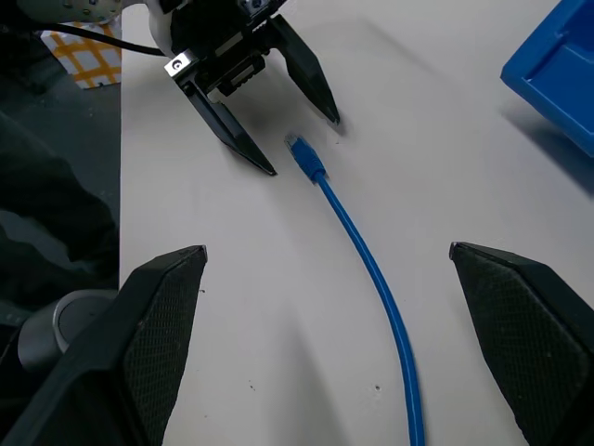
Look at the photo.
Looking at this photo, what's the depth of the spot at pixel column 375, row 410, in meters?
Somewhere near 0.141 meters.
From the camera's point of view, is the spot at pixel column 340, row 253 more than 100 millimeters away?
yes
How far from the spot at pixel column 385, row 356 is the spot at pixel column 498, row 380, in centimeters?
The distance is about 7.4 centimeters.
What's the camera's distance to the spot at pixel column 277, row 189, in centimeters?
Depth: 21.5 centimeters.
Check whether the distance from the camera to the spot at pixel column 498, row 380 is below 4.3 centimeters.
no
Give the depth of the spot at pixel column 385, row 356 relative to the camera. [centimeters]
It's 14.9 centimeters away.
